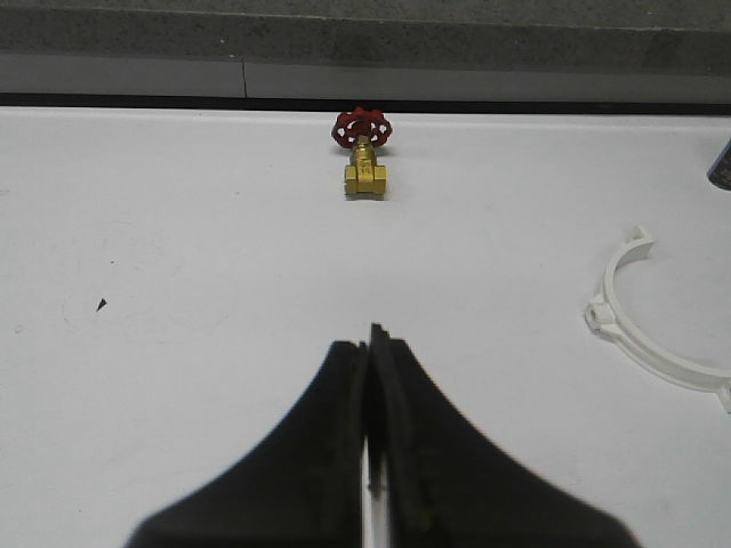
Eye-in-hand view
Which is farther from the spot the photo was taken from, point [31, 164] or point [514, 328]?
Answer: point [31, 164]
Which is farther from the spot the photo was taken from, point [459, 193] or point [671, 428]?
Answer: point [459, 193]
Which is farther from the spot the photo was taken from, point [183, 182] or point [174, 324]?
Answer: point [183, 182]
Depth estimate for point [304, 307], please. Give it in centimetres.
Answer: about 39.5 cm
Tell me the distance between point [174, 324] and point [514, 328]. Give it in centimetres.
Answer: about 23.4 cm
